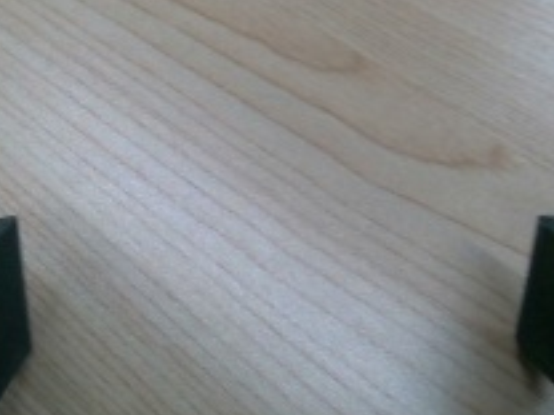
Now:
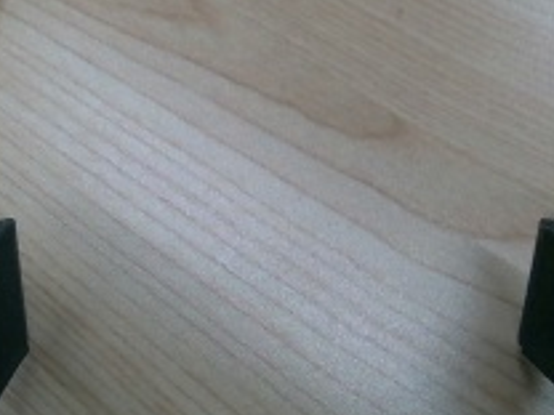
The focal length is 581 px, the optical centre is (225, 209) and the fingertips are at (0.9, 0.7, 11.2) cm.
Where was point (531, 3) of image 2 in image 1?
out of view
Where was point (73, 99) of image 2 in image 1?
[53, 27]
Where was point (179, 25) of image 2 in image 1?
out of view
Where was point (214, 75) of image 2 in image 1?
[187, 10]
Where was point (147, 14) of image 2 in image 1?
out of view
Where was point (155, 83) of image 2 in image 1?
[132, 16]
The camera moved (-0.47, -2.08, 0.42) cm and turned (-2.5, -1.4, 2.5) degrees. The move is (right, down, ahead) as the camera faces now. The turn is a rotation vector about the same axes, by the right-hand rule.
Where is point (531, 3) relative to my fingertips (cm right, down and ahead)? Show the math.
In image 1: out of view, so can't triangulate
Depth ≈ 12.3 cm
Right of the camera = (x - centre x) · depth / focal length = (531 - 225) · 12.3 / 581 = 6.5 cm
Down from the camera = (y - centre y) · depth / focal length = (3 - 209) · 12.3 / 581 = -4.4 cm
Offset = (right, down, depth) - fingertips = (6.5, -4.4, 12.3) - (0.9, 0.7, 11.2) = (5.6, -5.1, 1.1) cm
Between the fingers? no
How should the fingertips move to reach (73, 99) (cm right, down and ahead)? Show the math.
In image 1: (53, 27)
Lens distortion: small
With the camera's turn undone = (53, 27) rotated by (2.5, 1.4, -2.5) degrees = (58, 8)
Disparity in y = 8 - 99 = -91 px
Pixels from centre = 8 - 209 = -201 px
Depth = (focal length · move down - pixels from centre · move ahead) / disparity = (581 · (-2.08) - (-201) · 0.42) / (-91) = (-1208.48 - (-84.42)) / (-91) = -1124.06 / (-91) = 12.4 cm
Right of the camera = (x - centre x) · depth / focal length = (73 - 225) · 12.4 / 581 = -3.2 cm
Down from the camera = (y - centre y) · depth / focal length = (99 - 209) · 12.4 / 581 = -2.3 cm
Offset = (right, down, depth) - fingertips = (-3.2, -2.3, 12.4) - (0.9, 0.7, 11.2) = (-4.1, -3.0, 1.2) cm
Between the fingers? no
